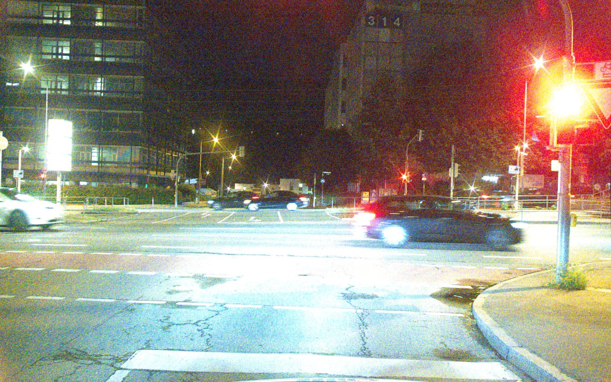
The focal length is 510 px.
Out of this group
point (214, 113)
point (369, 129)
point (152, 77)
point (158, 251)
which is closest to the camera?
point (158, 251)

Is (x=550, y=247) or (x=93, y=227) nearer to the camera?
(x=550, y=247)

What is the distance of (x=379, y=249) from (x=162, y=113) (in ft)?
182

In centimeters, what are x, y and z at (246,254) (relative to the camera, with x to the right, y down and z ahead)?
(-156, 154, 1253)

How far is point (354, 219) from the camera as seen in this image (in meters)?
14.7

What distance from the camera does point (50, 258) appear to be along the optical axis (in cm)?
1101

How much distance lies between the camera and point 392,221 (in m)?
14.6

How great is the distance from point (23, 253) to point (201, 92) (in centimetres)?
1716

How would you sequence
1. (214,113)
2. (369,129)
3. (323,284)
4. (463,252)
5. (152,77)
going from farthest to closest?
(152,77) > (369,129) > (214,113) > (463,252) > (323,284)

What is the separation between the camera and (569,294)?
7.94 meters

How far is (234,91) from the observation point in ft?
91.3

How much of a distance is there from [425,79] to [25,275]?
2103 inches

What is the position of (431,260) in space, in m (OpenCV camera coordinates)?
(2.90, 1.65, 12.25)

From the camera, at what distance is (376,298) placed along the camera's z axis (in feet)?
25.0

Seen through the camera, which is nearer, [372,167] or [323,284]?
[323,284]

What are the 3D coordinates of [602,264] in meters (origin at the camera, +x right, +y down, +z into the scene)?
(6.46, 1.60, 11.35)

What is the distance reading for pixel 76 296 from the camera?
726 centimetres

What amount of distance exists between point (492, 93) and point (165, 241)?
43.5 metres

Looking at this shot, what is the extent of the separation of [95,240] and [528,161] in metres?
46.7

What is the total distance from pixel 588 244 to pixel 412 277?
360 inches

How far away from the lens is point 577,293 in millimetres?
8039

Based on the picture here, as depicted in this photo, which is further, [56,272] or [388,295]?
[56,272]

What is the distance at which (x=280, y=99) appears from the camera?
3121cm
